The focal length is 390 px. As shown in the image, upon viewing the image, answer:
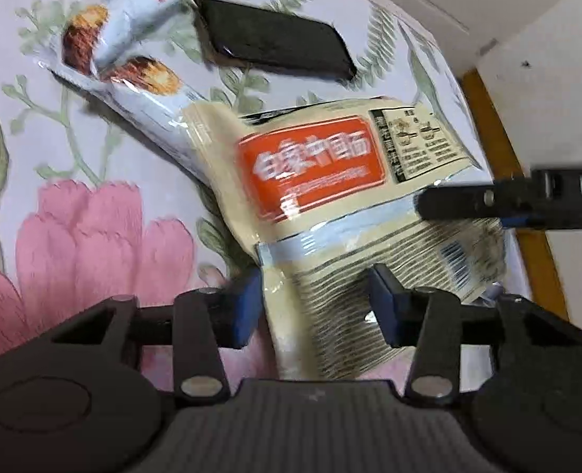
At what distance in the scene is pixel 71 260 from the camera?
14.6 centimetres

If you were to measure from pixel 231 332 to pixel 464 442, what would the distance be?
0.070 meters

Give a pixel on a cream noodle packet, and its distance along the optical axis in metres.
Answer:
(325, 177), 0.171 metres

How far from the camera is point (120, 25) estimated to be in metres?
0.174

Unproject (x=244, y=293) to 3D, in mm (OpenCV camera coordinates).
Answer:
(-14, 18, 119)

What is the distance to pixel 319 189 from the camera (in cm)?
16.8

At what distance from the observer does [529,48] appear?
1291 millimetres

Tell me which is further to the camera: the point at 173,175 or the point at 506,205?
the point at 173,175

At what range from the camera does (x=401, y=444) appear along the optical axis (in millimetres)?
52

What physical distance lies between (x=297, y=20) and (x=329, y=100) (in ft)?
0.224

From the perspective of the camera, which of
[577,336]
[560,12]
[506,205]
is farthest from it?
[560,12]

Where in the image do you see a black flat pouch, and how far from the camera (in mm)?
(278,40), 242 mm

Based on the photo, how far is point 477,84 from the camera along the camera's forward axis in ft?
5.038

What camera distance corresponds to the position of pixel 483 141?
60.30 inches

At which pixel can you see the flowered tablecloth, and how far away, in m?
[46, 151], 0.154 m

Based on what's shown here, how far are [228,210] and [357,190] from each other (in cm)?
5.9

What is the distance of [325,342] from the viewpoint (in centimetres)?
15.5

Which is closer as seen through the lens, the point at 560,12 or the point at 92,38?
the point at 92,38

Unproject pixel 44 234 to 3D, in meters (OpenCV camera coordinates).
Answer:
(-0.102, 0.003, 0.140)

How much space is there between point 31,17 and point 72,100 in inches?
2.67

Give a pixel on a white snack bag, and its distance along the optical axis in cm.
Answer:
[125,40], 18.2 cm
